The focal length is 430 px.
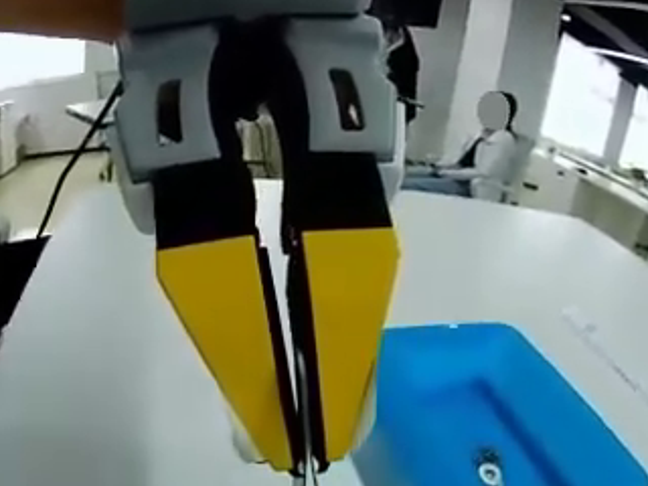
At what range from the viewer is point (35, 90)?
3.457m

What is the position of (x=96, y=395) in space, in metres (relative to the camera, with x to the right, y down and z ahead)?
(-0.147, 0.091, 0.234)

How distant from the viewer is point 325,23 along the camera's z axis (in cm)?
12.4

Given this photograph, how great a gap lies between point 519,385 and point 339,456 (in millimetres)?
250

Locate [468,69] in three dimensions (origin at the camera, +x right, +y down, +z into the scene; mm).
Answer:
(1491, -1899, 4113)

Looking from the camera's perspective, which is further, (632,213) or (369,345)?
(632,213)

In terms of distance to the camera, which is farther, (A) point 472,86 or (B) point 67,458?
(A) point 472,86

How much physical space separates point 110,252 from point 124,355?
187 millimetres

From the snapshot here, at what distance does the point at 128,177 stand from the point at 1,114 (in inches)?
166.43

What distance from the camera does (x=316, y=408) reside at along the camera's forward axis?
0.080 meters

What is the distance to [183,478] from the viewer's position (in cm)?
19.2

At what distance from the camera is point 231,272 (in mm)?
84

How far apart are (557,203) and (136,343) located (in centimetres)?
325.4

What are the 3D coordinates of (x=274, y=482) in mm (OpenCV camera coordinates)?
(-27, 126, 200)

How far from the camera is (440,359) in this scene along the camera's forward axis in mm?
286

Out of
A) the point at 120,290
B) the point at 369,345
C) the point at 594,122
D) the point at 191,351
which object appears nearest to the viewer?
the point at 369,345

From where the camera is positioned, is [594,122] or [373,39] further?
[594,122]

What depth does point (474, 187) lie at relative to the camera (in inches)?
89.24

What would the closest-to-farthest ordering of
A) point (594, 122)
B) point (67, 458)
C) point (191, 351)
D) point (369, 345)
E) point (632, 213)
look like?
1. point (369, 345)
2. point (67, 458)
3. point (191, 351)
4. point (632, 213)
5. point (594, 122)

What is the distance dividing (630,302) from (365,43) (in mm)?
656

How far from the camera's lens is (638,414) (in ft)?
0.983

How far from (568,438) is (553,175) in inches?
128.78

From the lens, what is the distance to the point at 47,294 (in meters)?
0.333
